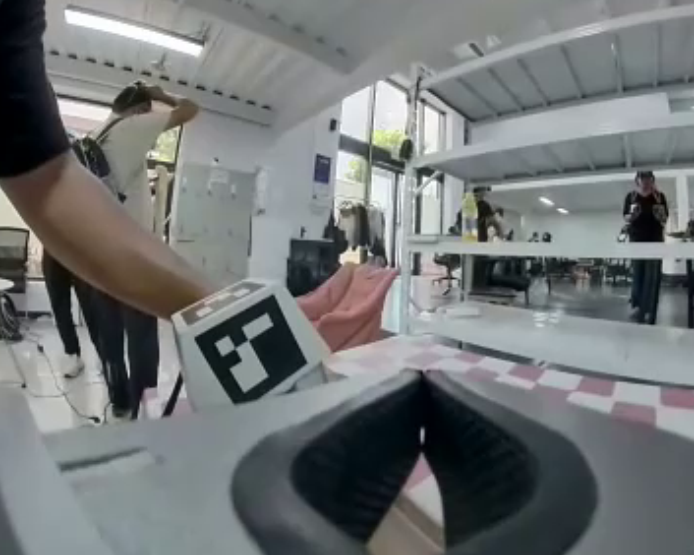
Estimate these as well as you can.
**Question:** Which of these two is further from the camera: the spot at (378, 286), the spot at (474, 152)?
**Answer:** spot at (378, 286)

**Question:** Of the spot at (309, 146) and the spot at (244, 325), which has the smaller depth?
**Answer:** spot at (244, 325)

**Question:** Identify the one closer to the camera: the spot at (600, 341) or the spot at (179, 335).
**Answer:** spot at (179, 335)

**Question:** How far is the spot at (254, 195) from where the picture was taken in inches? Number only.
**Answer:** 166.2

**Question:** Estimate the true distance between the spot at (600, 341) and the spot at (474, 152). Measure in inches. Number only.
**Answer:** 38.5

